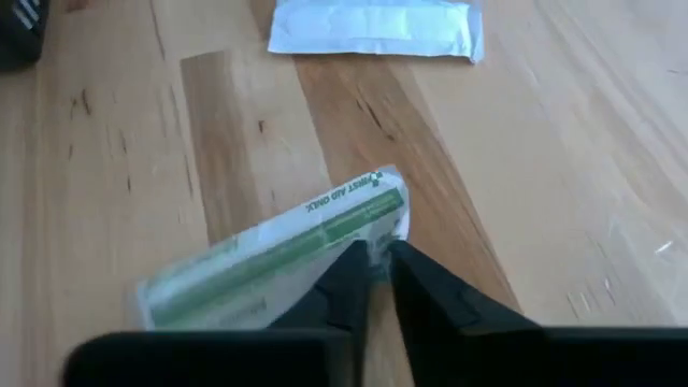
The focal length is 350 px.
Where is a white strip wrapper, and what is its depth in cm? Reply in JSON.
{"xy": [370, 26], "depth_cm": 12.7}
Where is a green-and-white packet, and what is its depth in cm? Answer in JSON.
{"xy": [269, 263], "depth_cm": 9.1}
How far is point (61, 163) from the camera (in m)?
0.106
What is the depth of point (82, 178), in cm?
10.4
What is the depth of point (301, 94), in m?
0.117
